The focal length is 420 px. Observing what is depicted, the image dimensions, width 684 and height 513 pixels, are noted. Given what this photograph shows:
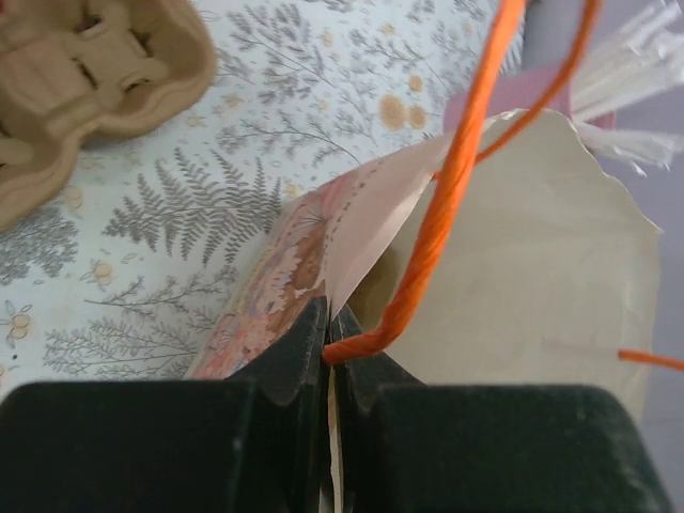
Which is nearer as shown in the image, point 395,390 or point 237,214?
point 395,390

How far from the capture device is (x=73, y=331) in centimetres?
30.5

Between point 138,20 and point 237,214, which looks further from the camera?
point 237,214

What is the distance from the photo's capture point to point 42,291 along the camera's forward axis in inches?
11.55

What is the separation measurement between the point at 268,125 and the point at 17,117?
197 mm

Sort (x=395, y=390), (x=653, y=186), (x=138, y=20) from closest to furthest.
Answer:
1. (x=395, y=390)
2. (x=138, y=20)
3. (x=653, y=186)

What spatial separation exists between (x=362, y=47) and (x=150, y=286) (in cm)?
32.8

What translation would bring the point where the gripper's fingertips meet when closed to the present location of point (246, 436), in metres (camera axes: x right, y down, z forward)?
(-0.005, -0.004, -0.117)

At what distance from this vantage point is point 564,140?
191mm

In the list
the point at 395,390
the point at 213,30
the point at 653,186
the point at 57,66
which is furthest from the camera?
the point at 653,186

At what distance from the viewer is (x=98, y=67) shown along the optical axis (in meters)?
0.283

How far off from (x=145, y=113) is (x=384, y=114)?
279 mm

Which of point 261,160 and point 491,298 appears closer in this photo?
point 491,298

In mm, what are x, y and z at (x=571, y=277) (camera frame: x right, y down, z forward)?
(139, 10, 243)

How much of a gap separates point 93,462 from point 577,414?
3.6 cm

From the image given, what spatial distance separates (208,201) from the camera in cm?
36.0

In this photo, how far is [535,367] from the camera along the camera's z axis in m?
0.246

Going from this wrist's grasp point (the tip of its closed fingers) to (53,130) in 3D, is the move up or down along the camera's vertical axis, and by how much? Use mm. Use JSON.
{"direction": "up", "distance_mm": 94}

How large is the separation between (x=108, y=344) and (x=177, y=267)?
78 millimetres

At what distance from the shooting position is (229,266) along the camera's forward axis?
0.373 m

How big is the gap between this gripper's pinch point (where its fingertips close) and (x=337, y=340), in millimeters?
44

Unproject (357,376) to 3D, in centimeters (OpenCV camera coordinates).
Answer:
(0.5, 2.2, 8.0)

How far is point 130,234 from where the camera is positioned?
32.5cm

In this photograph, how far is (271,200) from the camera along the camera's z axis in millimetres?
394

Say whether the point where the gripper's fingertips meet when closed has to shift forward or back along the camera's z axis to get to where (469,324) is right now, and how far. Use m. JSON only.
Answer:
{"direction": "forward", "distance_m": 0.117}

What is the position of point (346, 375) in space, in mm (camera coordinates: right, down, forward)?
(3, 23, 82)

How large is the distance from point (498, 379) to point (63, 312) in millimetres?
301
